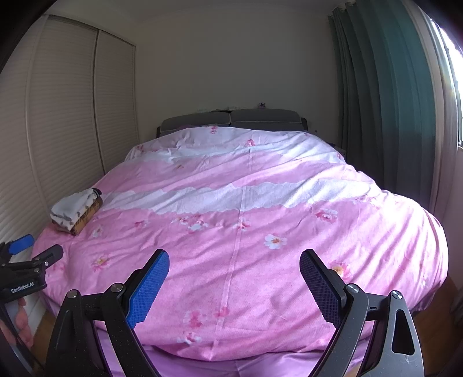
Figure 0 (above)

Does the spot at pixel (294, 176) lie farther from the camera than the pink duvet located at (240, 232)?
yes

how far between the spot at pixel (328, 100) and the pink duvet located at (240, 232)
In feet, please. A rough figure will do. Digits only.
8

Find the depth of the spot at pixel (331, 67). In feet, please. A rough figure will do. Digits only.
6

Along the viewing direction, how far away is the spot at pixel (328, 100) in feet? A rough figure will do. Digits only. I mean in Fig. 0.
7

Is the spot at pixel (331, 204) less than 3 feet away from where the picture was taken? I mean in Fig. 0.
yes

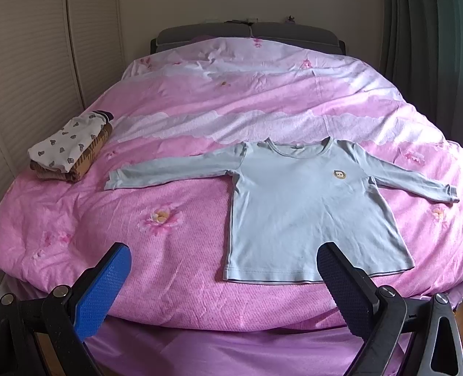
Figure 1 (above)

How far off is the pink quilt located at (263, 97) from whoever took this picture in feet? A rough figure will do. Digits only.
2

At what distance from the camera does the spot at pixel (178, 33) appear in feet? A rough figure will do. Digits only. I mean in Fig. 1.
6

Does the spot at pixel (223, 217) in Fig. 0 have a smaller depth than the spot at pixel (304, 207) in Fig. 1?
no

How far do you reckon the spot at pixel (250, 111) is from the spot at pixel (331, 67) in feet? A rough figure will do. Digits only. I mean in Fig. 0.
5

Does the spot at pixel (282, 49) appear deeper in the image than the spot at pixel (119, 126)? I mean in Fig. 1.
yes

